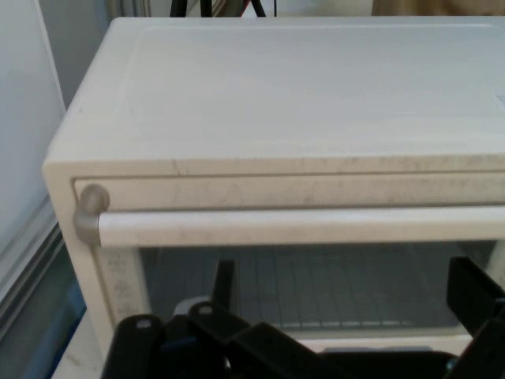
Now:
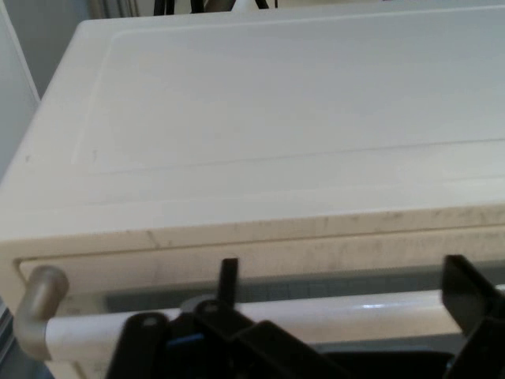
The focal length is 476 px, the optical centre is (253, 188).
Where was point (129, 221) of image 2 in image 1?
[160, 153]
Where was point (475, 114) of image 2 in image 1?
[428, 98]
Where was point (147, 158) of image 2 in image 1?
[172, 115]
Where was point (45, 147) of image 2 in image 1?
[92, 104]
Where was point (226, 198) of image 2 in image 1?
[232, 143]
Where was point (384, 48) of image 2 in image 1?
[365, 50]
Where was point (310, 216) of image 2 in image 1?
[294, 157]
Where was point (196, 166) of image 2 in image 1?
[210, 122]
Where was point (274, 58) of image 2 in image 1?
[274, 53]
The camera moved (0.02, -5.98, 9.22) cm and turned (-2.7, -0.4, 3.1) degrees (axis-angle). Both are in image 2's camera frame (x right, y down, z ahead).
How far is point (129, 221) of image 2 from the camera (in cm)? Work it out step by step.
Match in image 1: (160, 153)
Lens distortion: small
Corrected for the turn = (160, 153) rotated by (2.7, 0.4, -3.1) degrees = (161, 135)
Parallax in y = 135 - 221 = -86 px
Pixels from centre = 135 - 188 = -53 px
Depth = (focal length * move down - pixels from centre * move ahead) / parallax = (476 * (-5.98) - (-53) * 9.22) / (-86) = (-2846.48 - (-488.66)) / (-86) = -2357.82 / (-86) = 27.4 cm
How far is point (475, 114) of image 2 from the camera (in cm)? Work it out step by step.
Match in image 1: (428, 98)
Lens distortion: small
Corrected for the turn = (428, 98) rotated by (2.7, 0.4, -3.1) degrees = (428, 65)
Parallax in y = 65 - 114 = -49 px
Pixels from centre = 65 - 188 = -123 px
Depth = (focal length * move down - pixels from centre * move ahead) / parallax = (476 * (-5.98) - (-123) * 9.22) / (-49) = (-2846.48 - (-1134.06)) / (-49) = -1712.42 / (-49) = 34.9 cm
